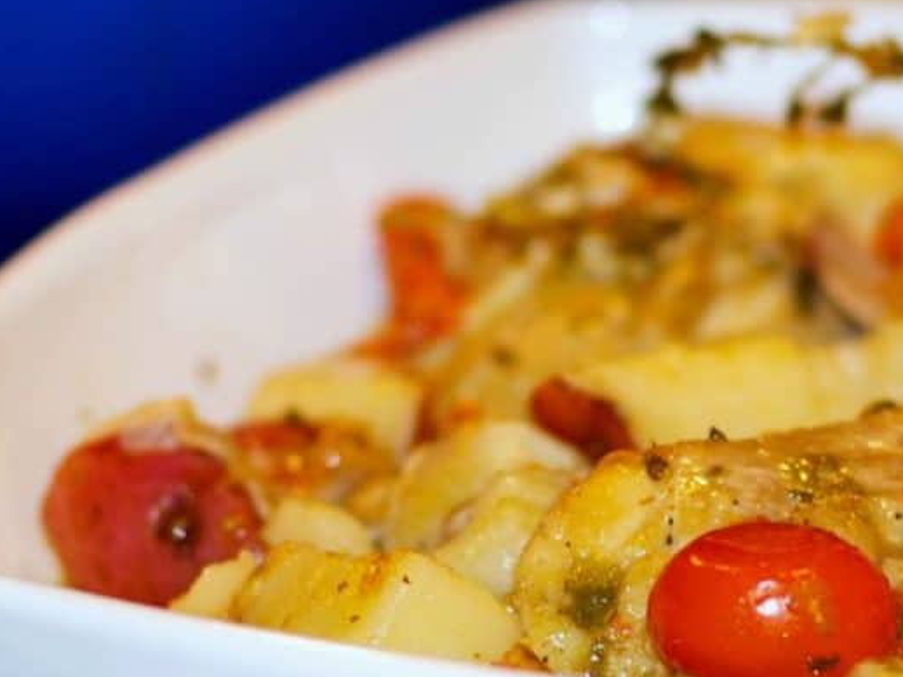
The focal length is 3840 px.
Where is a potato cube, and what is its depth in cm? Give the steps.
Pixel: (378, 603)
Edge pixels: (251, 582), (514, 625)
Span in pixels = √((514 - 251)² + (625 - 582)²) = 266 px
True span ≈ 2.8 cm
Depth = focal length × true span / span in pixels = 3840 × 2.8 / 266 = 40.4 cm
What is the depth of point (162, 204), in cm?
50.1
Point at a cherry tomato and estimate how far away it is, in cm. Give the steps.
Pixel: (769, 609)
Edge pixels: (648, 609), (895, 609)
Span in pixels = 895 - 648 = 247 px
True span ≈ 2.5 cm
Depth = focal length × true span / span in pixels = 3840 × 2.5 / 247 = 38.9 cm
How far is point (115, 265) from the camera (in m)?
0.486
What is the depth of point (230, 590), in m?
0.427
